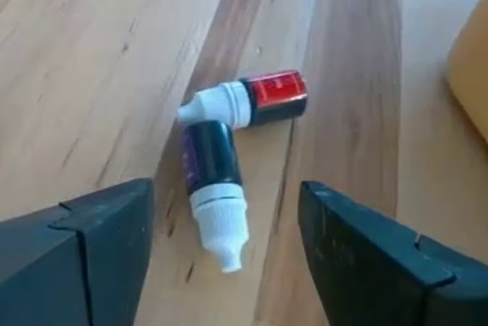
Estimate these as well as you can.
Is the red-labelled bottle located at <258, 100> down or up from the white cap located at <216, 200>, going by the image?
up
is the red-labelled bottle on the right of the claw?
yes
